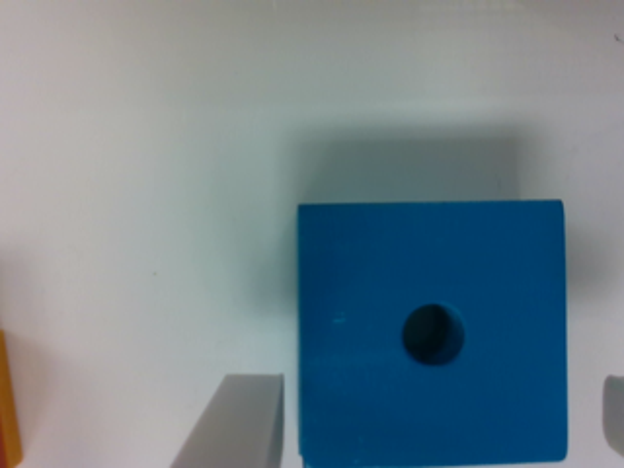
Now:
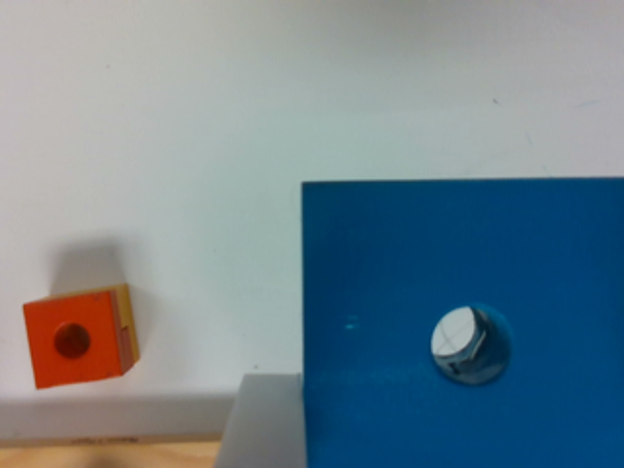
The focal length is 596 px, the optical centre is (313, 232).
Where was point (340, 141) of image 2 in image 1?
[368, 93]
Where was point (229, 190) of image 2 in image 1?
[181, 171]
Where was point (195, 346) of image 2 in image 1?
[119, 437]
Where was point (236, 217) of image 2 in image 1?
[194, 217]
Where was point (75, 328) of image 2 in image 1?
out of view
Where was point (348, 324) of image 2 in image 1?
moved
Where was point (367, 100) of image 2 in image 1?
[414, 26]
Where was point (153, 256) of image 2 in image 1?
[47, 282]
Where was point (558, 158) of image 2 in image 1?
out of view
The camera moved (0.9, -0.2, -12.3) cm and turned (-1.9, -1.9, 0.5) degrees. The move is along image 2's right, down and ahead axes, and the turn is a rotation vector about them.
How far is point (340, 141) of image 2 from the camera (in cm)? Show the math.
Match in image 1: (368, 93)
Lens distortion: small
Corrected for the turn = (368, 93) rotated by (1.9, 1.9, -0.5) degrees = (387, 71)
Parallax in y = 71 − 141 = -70 px
Pixels from centre = 71 − 232 = -161 px
Depth = (focal length × move down − pixels from centre × move ahead) / parallax = (596 × (-0.2) − (-161) × (-12.3)) / (-70) = (-119.2 − 1980.3) / (-70) = -2099.5 / (-70) = 30.0 cm
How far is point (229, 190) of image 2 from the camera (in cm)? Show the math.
Match in image 1: (181, 171)
Lens distortion: small
Corrected for the turn = (181, 171) rotated by (1.9, 1.9, -0.5) degrees = (201, 153)
Parallax in y = 153 − 190 = -37 px
Pixels from centre = 153 − 232 = -79 px
Depth = (focal length × move down − pixels from centre × move ahead) / parallax = (596 × (-0.2) − (-79) × (-12.3)) / (-37) = (-119.2 − 971.7) / (-37) = -1090.9 / (-37) = 29.5 cm
